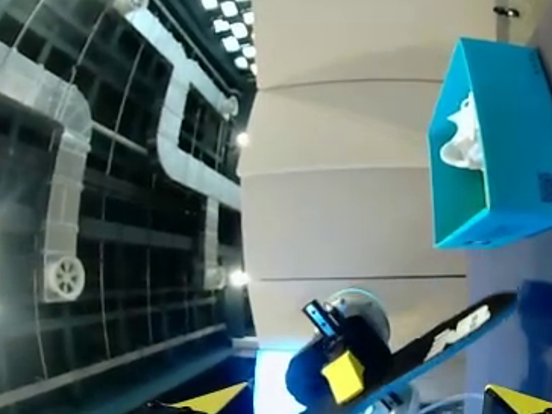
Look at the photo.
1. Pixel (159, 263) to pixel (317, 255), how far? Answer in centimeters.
It comes to 395.1 centimeters.
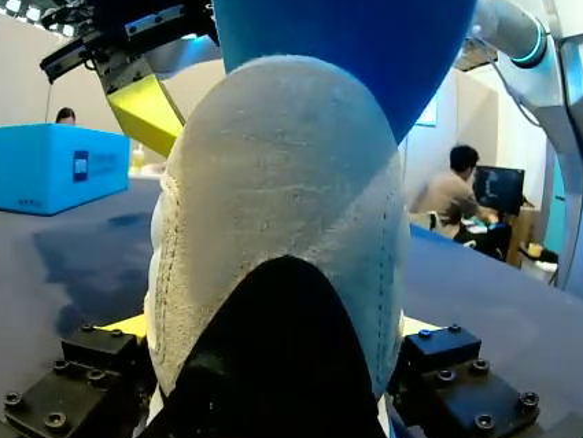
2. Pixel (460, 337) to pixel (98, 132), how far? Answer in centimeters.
It comes to 61.3 centimeters.
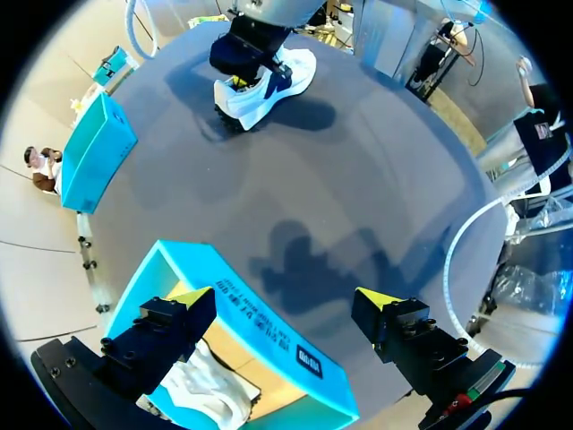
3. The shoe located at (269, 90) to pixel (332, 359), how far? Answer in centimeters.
It comes to 53.9 centimeters.
